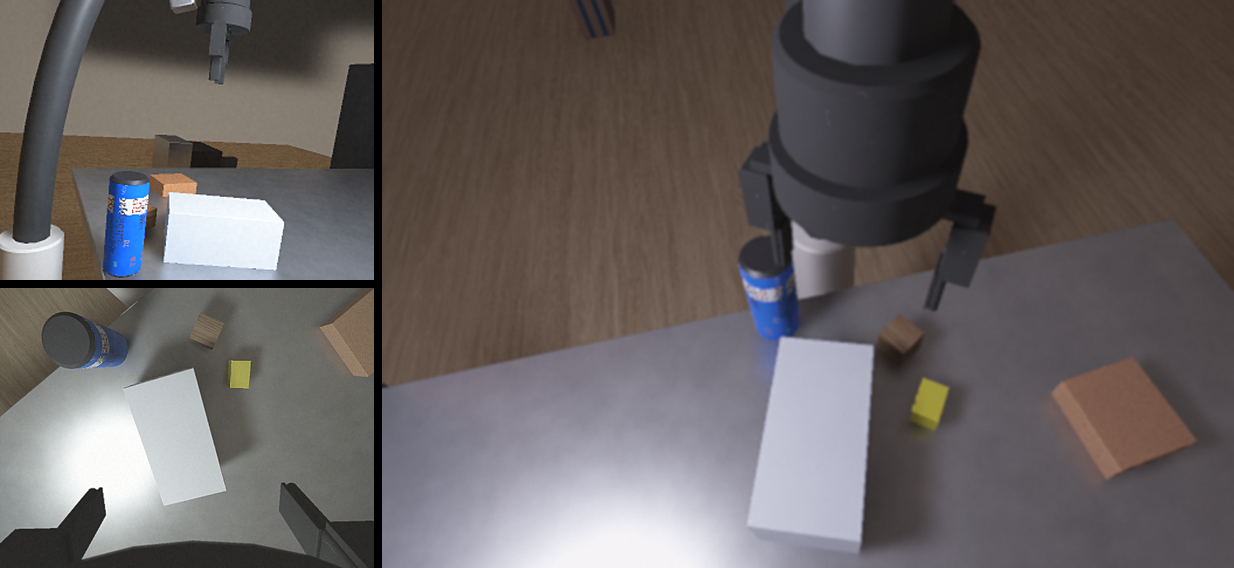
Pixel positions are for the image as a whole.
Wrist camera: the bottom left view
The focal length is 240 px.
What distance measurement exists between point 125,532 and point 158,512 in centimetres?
7.6

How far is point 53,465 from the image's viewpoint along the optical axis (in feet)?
1.35

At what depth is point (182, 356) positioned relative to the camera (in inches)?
14.24

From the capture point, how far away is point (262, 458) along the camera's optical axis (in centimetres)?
40.3

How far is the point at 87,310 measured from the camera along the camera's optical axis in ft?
2.99

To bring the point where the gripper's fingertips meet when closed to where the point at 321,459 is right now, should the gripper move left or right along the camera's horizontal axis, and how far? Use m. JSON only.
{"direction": "right", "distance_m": 0.223}

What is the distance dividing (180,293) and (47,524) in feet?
1.50

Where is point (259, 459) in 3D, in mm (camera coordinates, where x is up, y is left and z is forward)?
(-53, -122, 404)

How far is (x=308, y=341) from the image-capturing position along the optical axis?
35.4cm

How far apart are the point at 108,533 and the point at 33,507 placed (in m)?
0.14

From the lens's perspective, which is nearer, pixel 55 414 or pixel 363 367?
pixel 363 367

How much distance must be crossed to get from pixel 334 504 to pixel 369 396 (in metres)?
0.19

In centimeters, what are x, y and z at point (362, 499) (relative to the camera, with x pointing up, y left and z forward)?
(-12.5, -30.7, 42.0)

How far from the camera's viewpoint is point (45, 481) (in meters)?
0.42

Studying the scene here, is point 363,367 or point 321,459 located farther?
point 321,459

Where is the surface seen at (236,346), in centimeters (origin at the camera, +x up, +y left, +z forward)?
(12.1, -7.3, 35.7)

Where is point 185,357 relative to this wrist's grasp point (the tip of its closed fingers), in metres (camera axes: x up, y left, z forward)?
(0.141, 0.004, 0.244)

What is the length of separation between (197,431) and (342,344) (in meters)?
0.23

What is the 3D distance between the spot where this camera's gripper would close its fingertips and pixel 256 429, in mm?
296

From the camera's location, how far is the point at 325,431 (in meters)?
0.39

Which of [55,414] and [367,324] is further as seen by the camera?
[55,414]

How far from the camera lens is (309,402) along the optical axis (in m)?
0.38

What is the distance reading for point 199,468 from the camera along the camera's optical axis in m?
0.32

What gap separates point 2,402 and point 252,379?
1085mm
